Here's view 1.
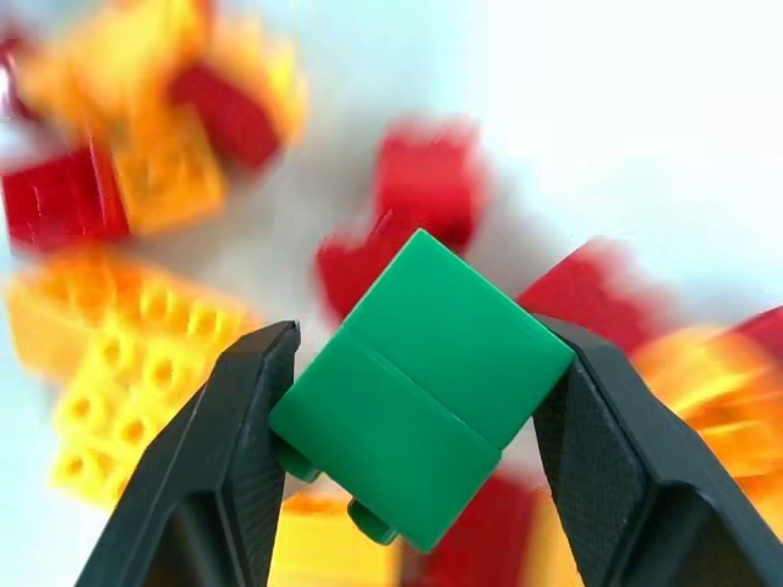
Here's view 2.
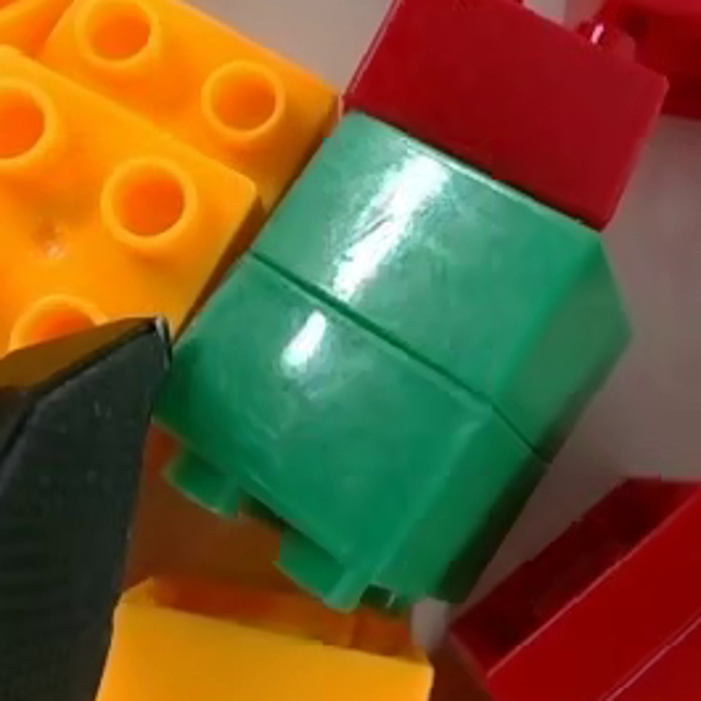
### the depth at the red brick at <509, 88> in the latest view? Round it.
It's about 10 centimeters away.

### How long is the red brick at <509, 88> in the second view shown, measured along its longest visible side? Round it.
Around 3 centimeters, longest side.

